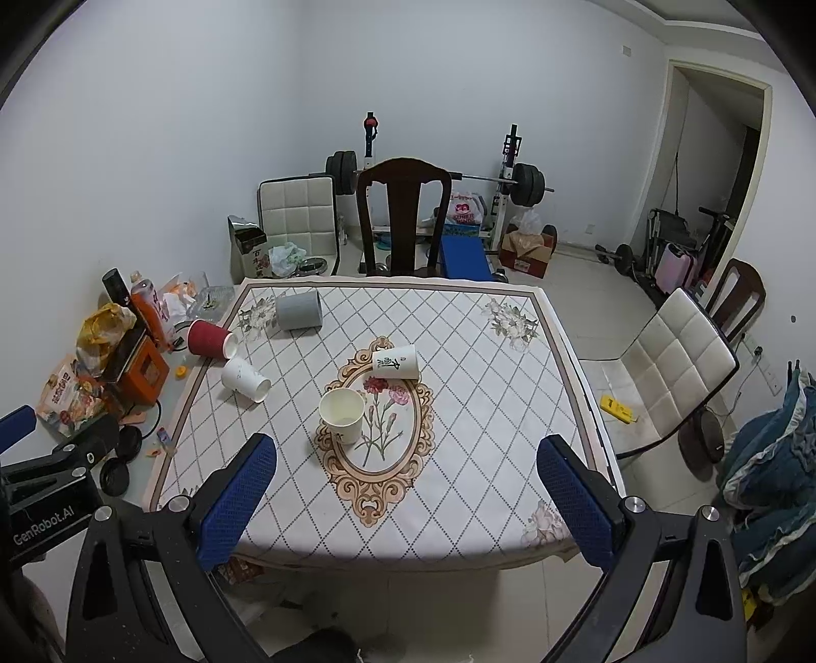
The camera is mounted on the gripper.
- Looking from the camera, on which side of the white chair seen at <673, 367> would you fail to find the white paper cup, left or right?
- Right
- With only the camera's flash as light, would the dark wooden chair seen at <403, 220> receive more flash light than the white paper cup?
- No
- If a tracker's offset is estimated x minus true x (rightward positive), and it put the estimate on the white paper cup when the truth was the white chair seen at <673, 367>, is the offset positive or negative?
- Negative
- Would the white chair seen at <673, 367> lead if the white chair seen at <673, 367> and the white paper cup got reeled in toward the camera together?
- No
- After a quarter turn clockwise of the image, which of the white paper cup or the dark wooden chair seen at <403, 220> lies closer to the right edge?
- The dark wooden chair
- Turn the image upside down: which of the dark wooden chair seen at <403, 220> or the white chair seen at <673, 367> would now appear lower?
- The dark wooden chair
